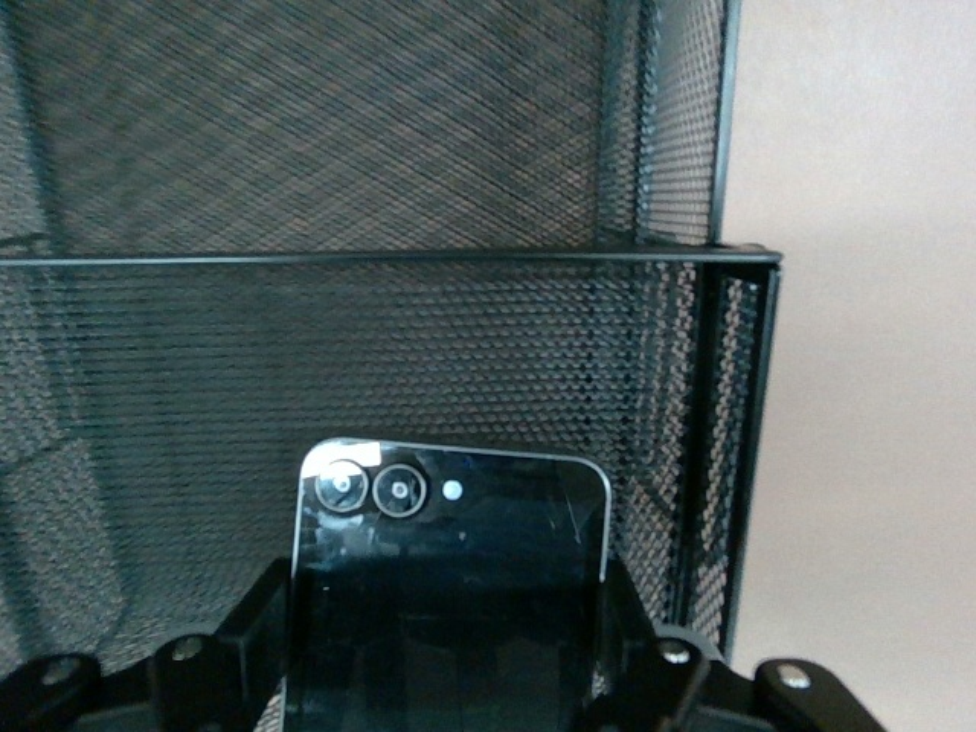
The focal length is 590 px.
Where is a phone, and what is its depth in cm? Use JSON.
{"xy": [449, 565], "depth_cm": 13.4}
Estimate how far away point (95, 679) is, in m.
0.106
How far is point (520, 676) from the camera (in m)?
0.134
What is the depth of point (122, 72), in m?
0.237
